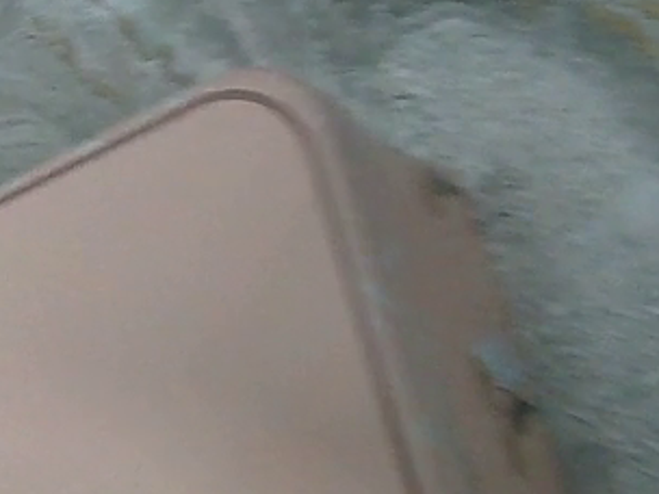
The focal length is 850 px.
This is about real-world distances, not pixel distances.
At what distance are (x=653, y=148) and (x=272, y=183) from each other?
0.319 feet

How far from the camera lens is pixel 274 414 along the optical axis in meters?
0.113

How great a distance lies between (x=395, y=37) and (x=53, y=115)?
4.04 inches

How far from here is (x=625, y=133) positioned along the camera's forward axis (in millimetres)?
181

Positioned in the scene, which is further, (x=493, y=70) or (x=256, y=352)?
(x=493, y=70)

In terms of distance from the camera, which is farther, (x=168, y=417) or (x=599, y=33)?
(x=599, y=33)

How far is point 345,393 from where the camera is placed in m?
0.109

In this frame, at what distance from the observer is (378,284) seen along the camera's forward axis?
10.9 cm

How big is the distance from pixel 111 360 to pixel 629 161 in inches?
4.48

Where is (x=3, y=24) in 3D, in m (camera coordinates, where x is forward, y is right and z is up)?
(0.247, -0.098, 0.067)

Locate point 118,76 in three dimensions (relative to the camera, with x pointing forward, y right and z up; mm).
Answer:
(230, -58, 47)

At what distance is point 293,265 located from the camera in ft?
0.369

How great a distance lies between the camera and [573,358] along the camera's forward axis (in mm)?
182

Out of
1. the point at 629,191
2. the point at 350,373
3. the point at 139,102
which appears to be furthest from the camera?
the point at 139,102

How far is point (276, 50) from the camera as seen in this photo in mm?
212

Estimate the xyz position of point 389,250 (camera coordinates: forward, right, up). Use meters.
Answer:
(0.118, 0.008, -0.001)

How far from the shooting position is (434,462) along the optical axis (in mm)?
105

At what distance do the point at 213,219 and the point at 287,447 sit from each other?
0.033 m

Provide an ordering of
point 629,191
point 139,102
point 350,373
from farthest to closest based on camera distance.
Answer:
1. point 139,102
2. point 629,191
3. point 350,373

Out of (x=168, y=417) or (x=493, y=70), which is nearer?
(x=168, y=417)

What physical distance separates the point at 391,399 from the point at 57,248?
58 mm

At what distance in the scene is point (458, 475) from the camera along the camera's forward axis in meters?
0.112

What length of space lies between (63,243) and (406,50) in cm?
10.2
